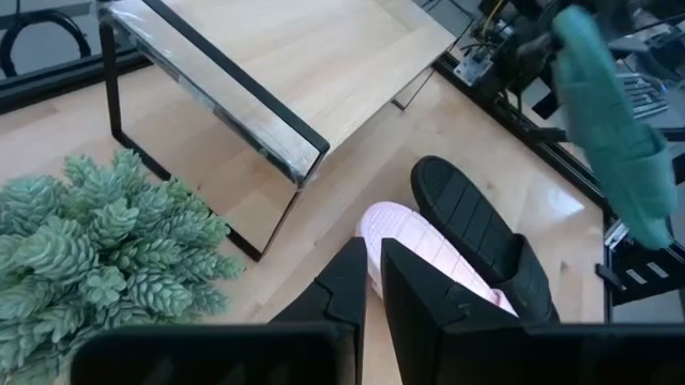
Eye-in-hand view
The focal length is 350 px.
Work out how far the spot at pixel (457, 67) is from the camera's viewpoint. Answer: 74.0 cm
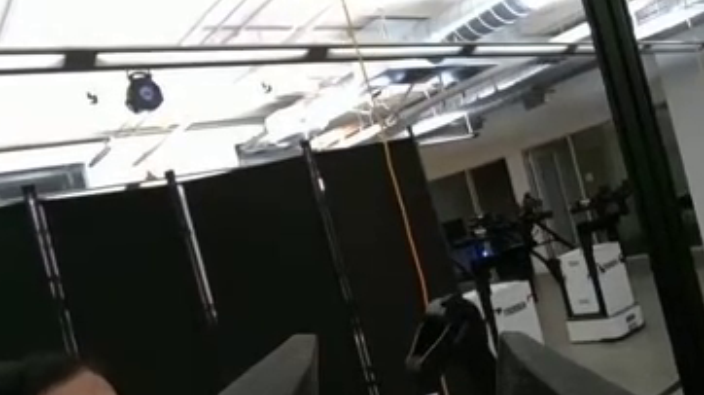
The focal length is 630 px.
Work out how far the spot at pixel (605, 372) is from the camera's viewpoint. Answer: 446.8 cm
